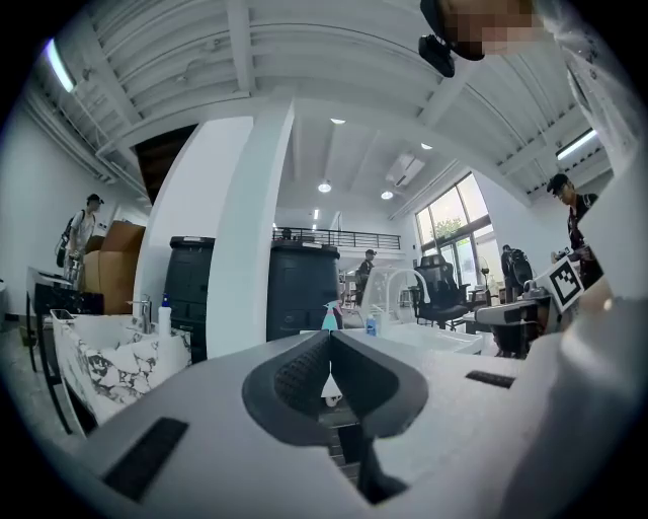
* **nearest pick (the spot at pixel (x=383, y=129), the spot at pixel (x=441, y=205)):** spot at pixel (x=383, y=129)
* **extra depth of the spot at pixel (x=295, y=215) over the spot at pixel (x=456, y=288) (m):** 5.11
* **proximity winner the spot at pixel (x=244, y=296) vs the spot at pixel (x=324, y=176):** spot at pixel (x=244, y=296)
